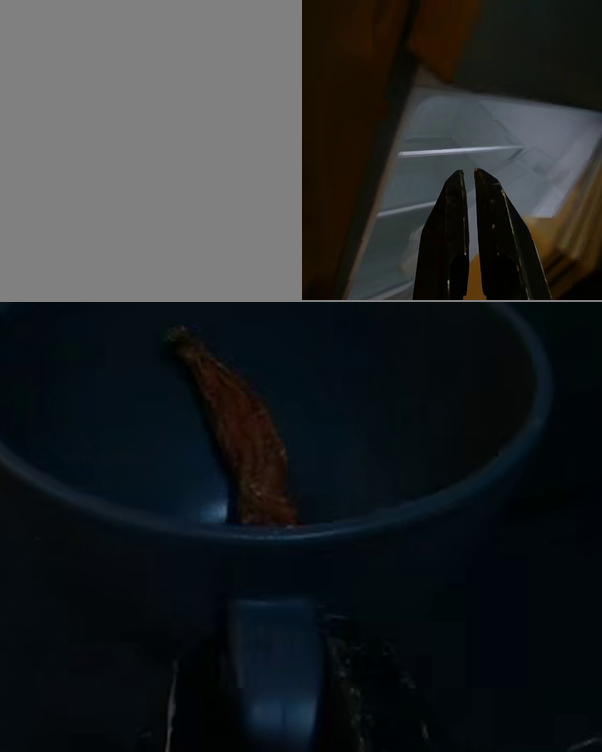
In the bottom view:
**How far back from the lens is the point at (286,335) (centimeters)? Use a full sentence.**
The point at (286,335) has a depth from the camera of 17.8 centimeters.

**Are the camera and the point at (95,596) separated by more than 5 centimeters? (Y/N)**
Y

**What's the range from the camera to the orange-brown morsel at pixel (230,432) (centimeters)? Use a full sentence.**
The camera is separated from the orange-brown morsel at pixel (230,432) by 17.1 centimeters.

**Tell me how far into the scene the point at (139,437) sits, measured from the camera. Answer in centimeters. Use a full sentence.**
Looking through the camera, the point at (139,437) is about 17.4 centimeters away.

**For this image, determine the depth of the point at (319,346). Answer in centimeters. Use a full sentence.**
The camera is separated from the point at (319,346) by 17.8 centimeters.

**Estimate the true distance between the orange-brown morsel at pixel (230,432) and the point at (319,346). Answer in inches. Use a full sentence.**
The point at (319,346) lies at a distance from the orange-brown morsel at pixel (230,432) of about 1.1 inches.

